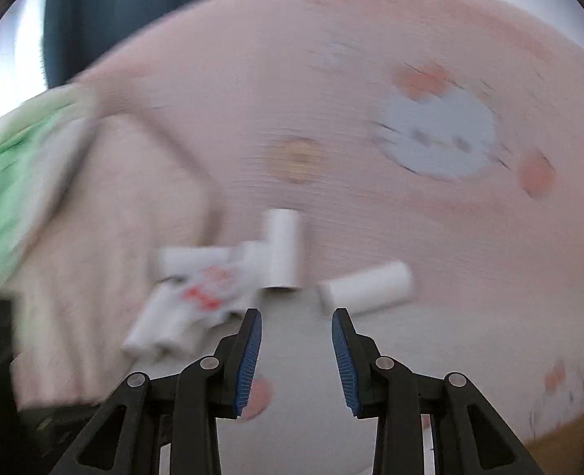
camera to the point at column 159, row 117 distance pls 311mm
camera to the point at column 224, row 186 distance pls 360mm
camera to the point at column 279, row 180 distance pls 350mm
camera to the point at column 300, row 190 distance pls 344mm
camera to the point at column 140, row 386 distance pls 59mm
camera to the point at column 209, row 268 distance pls 271mm
